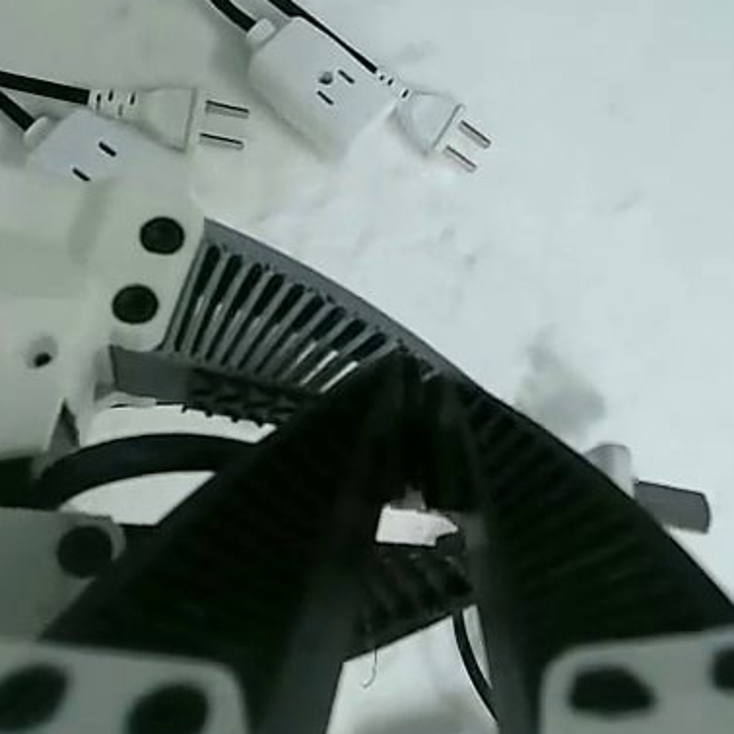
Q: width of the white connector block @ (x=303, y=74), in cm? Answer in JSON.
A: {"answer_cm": 3.1}
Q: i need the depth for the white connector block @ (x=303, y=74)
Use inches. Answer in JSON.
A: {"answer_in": 11.2}
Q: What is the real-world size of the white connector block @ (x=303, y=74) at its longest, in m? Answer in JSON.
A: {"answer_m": 0.047}
